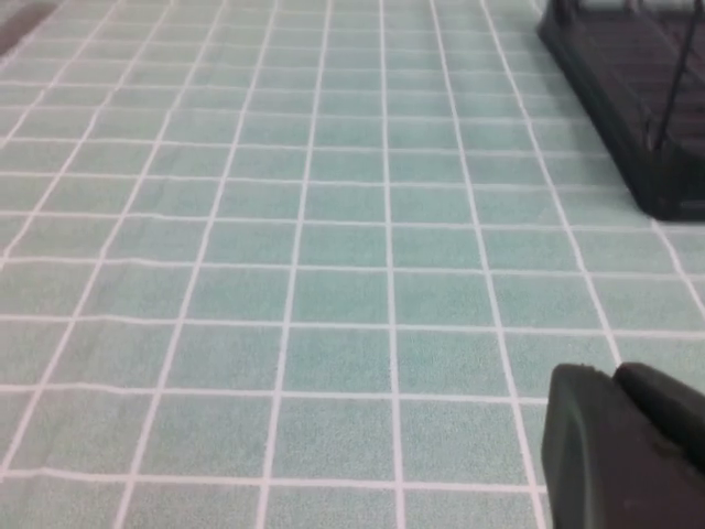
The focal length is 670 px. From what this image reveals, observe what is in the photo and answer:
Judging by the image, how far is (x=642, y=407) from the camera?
0.300 feet

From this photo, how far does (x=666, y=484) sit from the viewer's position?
47mm

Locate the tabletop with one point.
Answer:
(332, 277)

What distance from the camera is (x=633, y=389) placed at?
0.319 feet

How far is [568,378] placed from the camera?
0.105 metres

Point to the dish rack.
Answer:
(639, 99)

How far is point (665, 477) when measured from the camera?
0.047 meters
